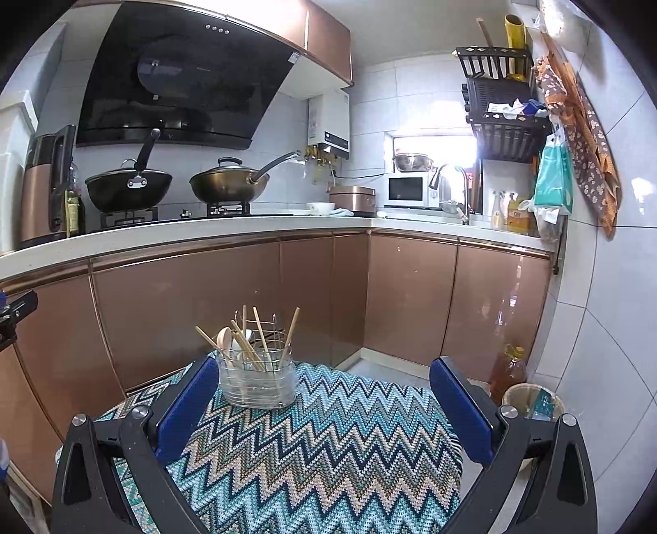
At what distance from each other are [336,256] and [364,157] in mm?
1103

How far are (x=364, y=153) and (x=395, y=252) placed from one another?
0.989 meters

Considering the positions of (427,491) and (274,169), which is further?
(274,169)

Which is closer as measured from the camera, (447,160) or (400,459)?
(400,459)

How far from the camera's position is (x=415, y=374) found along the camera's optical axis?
1226 millimetres

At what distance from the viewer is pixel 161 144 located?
0.826 metres

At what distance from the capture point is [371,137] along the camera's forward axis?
1649mm

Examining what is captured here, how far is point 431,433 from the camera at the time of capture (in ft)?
1.144

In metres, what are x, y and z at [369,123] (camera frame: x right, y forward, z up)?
(0.341, 1.626, 1.240)

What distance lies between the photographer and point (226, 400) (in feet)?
1.432

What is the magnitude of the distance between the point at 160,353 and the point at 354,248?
911 millimetres

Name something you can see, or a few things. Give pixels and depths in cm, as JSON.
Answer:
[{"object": "zigzag cloth", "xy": [329, 452], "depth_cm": 33.0}, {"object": "utensil holder", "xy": [258, 380], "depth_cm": 40.2}]

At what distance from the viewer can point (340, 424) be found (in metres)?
0.393

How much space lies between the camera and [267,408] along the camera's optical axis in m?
0.419

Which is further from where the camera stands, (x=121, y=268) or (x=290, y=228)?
(x=290, y=228)

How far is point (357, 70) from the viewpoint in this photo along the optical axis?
154.5cm

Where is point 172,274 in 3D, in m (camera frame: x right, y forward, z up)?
(-0.361, 0.522, 0.027)

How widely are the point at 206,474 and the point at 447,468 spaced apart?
35.2 cm
